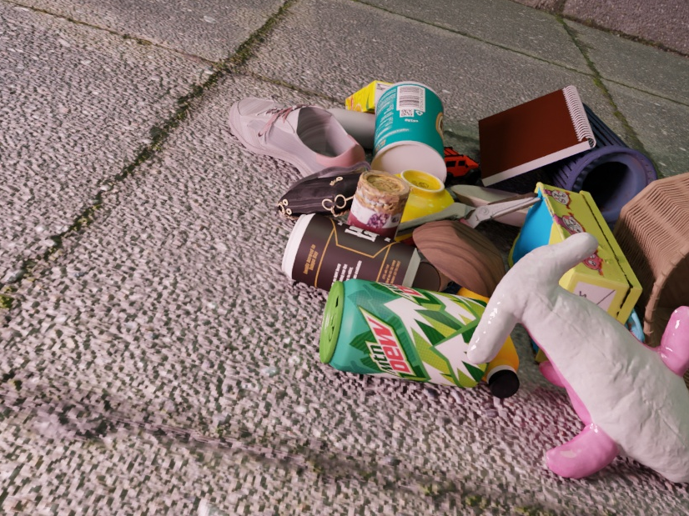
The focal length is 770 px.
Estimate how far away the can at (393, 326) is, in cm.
69.4
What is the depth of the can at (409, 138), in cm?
104.9
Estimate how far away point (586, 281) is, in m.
0.829
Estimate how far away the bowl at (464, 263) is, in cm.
81.5
